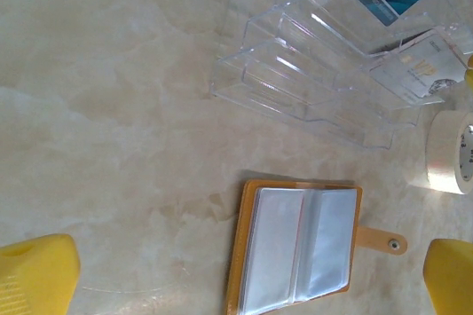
distance camera to the tape roll near (453, 152)	17.7 inches.
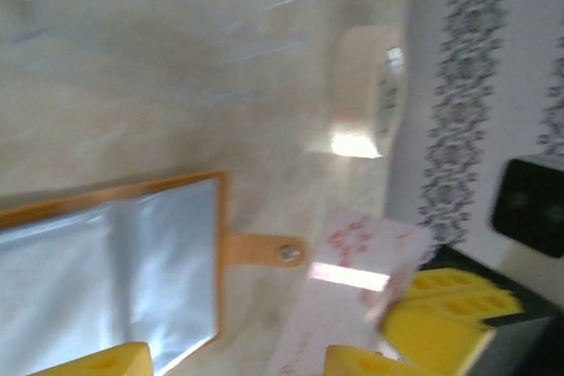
distance camera to the pale card near (343, 292)	6.1 inches.
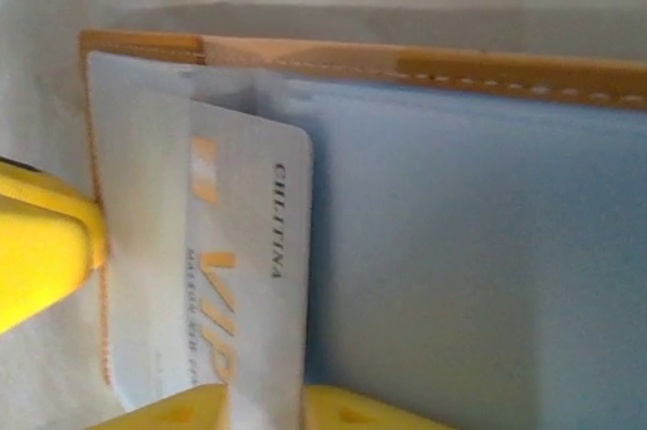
distance camera to the grey-white card near (251, 263)	3.9 inches.
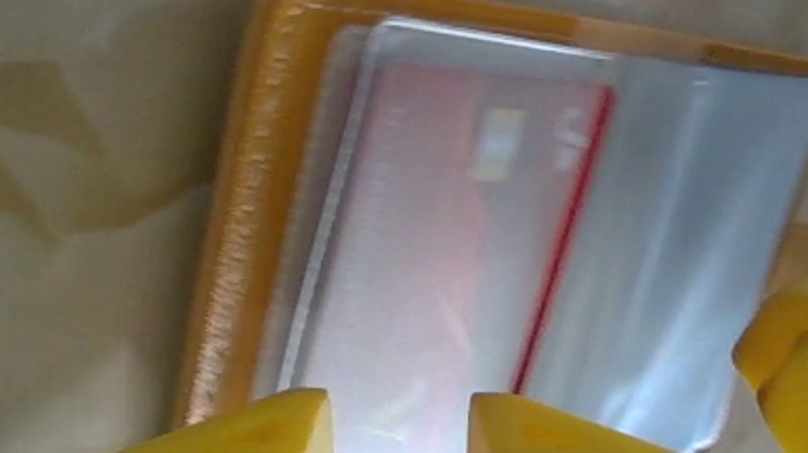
distance camera to the card holder near (238, 250)	3.8 inches.
